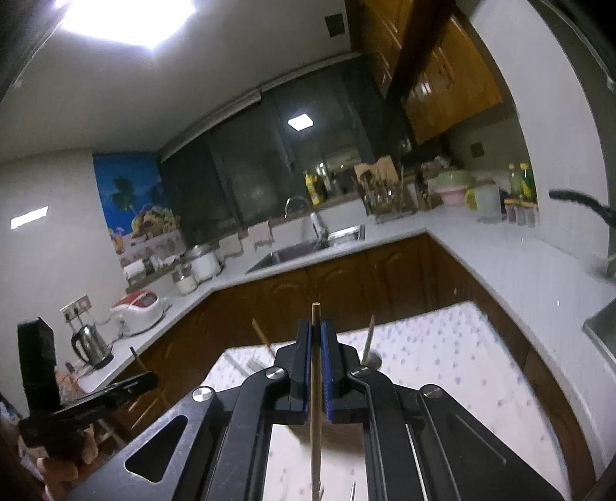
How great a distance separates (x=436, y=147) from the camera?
1561mm

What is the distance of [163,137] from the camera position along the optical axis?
1774 millimetres

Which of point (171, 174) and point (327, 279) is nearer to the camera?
point (327, 279)

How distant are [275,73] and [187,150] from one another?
1186 millimetres

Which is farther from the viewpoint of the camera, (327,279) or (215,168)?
(215,168)

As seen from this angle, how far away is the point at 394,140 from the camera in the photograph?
1.641 meters

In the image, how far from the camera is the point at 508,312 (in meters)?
0.381

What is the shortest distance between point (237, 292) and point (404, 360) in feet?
4.197

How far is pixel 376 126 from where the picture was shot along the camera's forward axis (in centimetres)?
164.1

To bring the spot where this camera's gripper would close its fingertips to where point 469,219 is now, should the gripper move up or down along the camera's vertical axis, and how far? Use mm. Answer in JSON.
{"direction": "up", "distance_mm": 258}

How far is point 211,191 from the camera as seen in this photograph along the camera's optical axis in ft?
6.931

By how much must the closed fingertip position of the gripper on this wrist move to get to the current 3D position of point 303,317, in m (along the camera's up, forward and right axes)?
(-0.297, 1.351, -0.060)

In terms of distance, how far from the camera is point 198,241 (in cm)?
228.9

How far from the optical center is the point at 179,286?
5.205ft

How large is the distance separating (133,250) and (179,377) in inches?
47.84

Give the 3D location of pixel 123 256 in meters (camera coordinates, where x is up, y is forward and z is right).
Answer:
(0.063, 1.488, -1.554)

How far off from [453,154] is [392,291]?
1226 millimetres

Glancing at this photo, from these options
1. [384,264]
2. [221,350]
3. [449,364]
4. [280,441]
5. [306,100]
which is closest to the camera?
[280,441]

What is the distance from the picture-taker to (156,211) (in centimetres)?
193.6

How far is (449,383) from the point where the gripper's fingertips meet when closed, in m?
0.369

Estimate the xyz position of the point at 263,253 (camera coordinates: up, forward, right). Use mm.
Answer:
(98, 1992, -426)

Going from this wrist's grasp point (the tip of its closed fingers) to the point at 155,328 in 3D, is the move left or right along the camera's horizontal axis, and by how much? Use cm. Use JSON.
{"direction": "left", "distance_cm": 88.7}

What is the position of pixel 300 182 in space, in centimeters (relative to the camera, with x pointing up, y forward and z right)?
(68.8, 191.0, -10.7)

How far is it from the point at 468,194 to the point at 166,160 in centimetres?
272.8

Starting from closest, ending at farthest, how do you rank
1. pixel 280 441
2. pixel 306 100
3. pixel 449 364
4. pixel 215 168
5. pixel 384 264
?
1. pixel 280 441
2. pixel 449 364
3. pixel 384 264
4. pixel 306 100
5. pixel 215 168

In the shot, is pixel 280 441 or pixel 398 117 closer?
pixel 280 441

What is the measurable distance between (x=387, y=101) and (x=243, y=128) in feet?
4.226
